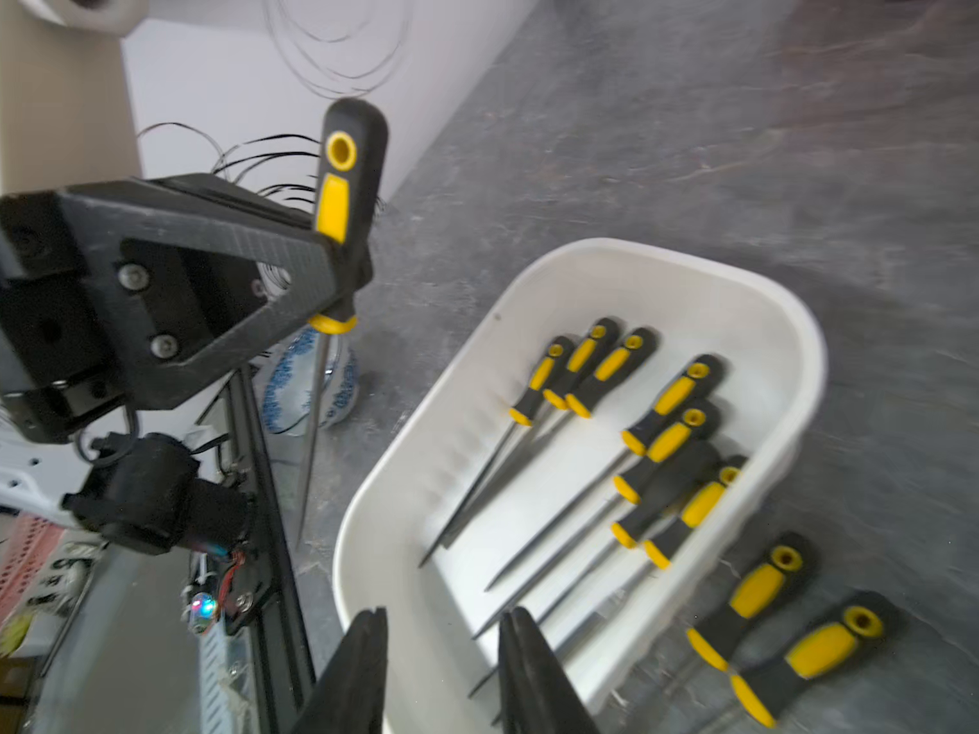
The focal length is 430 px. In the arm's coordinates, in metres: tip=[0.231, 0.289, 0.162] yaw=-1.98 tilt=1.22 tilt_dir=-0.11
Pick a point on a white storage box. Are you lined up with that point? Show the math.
White storage box: at (772, 294)
Where the gripper would land if it went straight down: (599, 668)
Error right in the picture ≈ 0.096 m
Error up in the picture ≈ 0.113 m
Picture right, in the arm's axes = (cos(yaw), sin(yaw)) = (cos(-1.98), sin(-1.98)) = (-0.398, -0.917)
Picture up, in the arm's axes = (-sin(yaw), cos(yaw)) = (0.917, -0.398)
Move = error right * picture right + error up * picture up = 0.096 * (-0.398, -0.917) + 0.113 * (0.917, -0.398) = (0.065, -0.133) m
Target = tip + move = (0.231, 0.289) + (0.065, -0.133) = (0.296, 0.156) m
Length of the move = sqrt(0.065^2 + (-0.133)^2) = 0.148 m
Lined up (within 0.02 m)? 0.148 >= 0.02, so no
